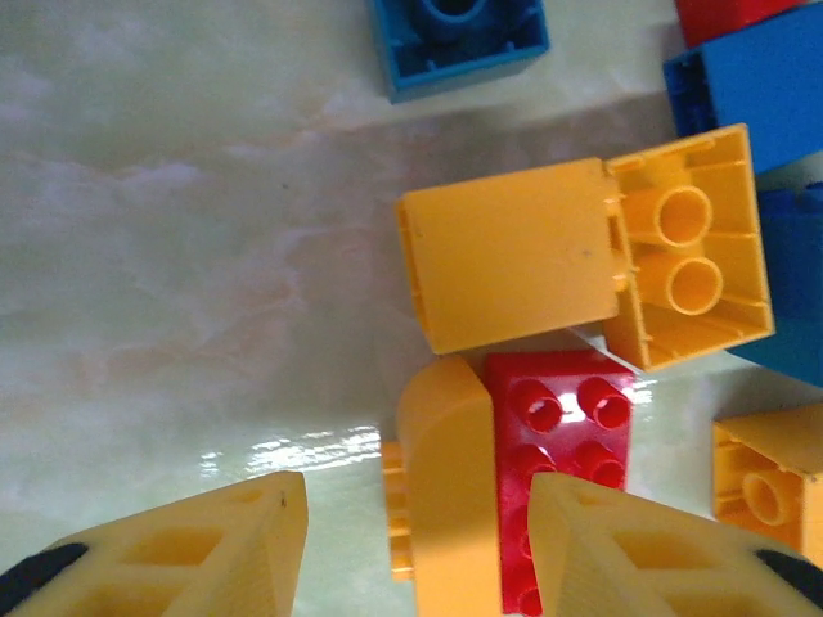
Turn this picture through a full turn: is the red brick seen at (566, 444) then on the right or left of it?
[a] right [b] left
a

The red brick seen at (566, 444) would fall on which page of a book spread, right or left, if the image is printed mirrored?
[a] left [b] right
a

